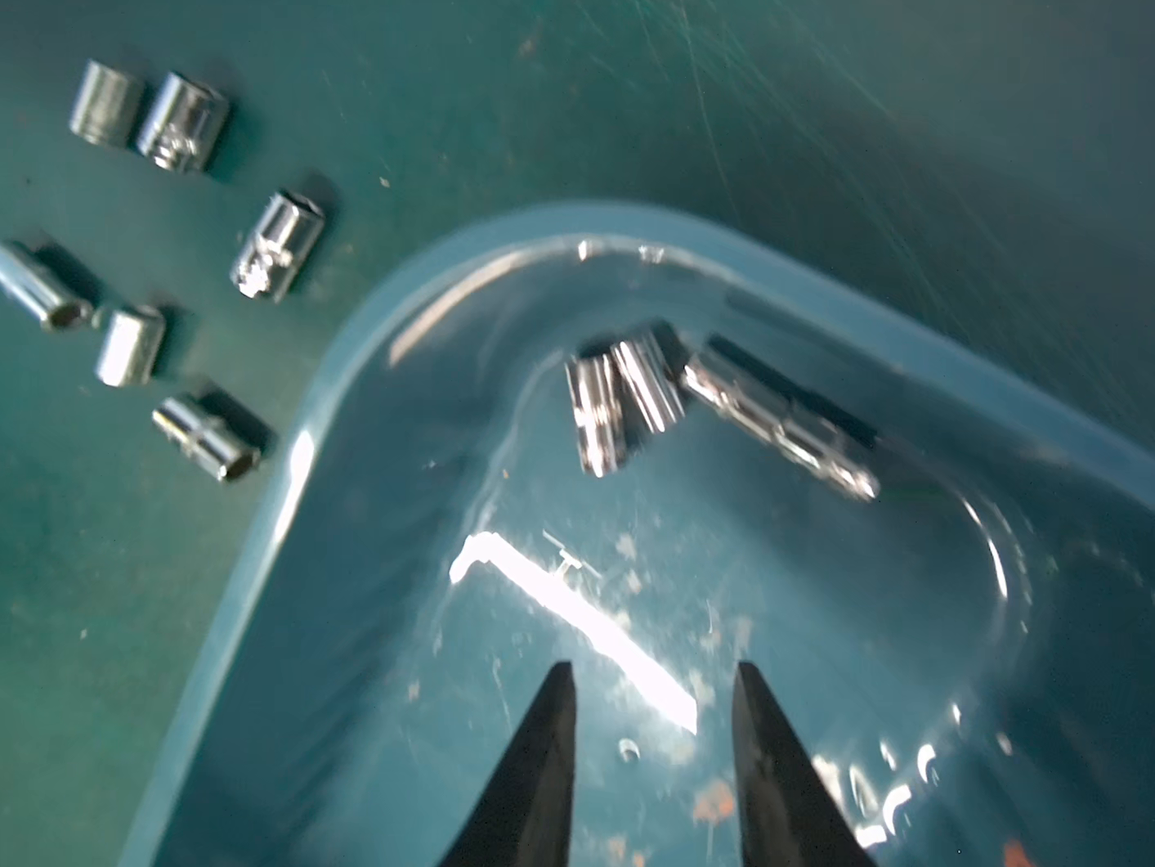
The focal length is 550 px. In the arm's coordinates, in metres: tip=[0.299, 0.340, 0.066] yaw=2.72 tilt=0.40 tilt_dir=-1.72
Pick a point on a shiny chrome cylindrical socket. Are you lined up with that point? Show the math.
Shiny chrome cylindrical socket: pixel (185, 119)
Spot straight below the gripper: (661, 593)
Error right in the image ≈ -0.125 m
Error up in the image ≈ 0.115 m
Image right, in the arm's axes = (cos(yaw), sin(yaw)) = (cos(2.72), sin(2.72)) = (-0.912, 0.409)
Image up, in the arm's axes = (-sin(yaw), cos(yaw)) = (-0.409, -0.912)
Move = error right × image right + error up × image up = -0.125 × (-0.912, 0.409) + 0.115 × (-0.409, -0.912) = (0.067, -0.156) m
Goal = tip + move = (0.299, 0.340) + (0.067, -0.156) = (0.366, 0.184) m
Distance to move = √(0.067² + (-0.156)²) = 0.170 m
Lined up (within 0.02 m)? 0.170 ≥ 0.02, so no
